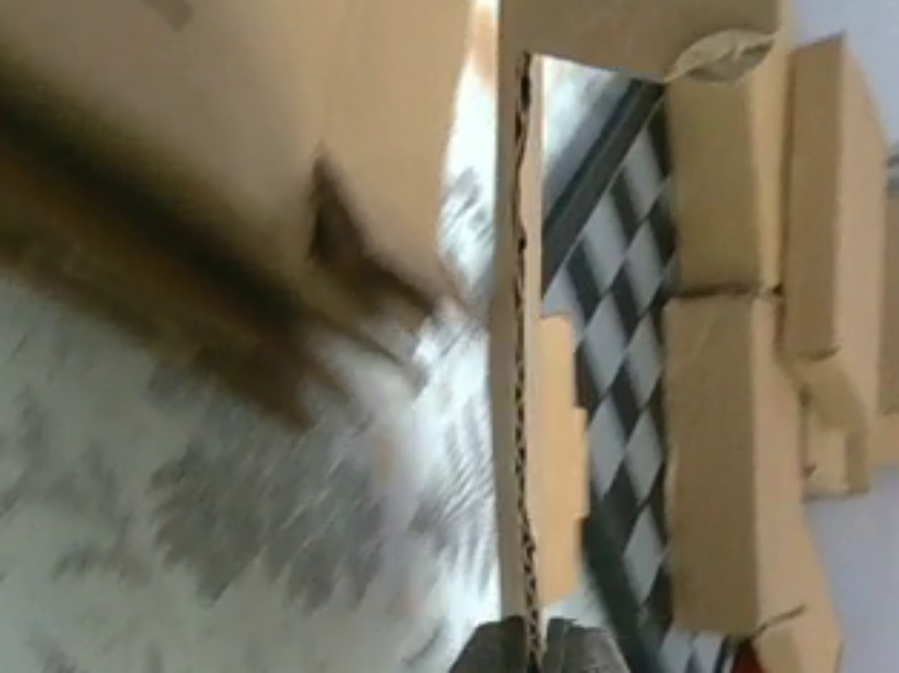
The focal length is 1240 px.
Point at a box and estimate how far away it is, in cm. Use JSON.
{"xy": [834, 121], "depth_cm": 71.4}
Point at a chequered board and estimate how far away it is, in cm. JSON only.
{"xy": [608, 227], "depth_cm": 61.0}
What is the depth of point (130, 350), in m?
0.347
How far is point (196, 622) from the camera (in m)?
0.368
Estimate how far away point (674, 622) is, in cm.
67.4
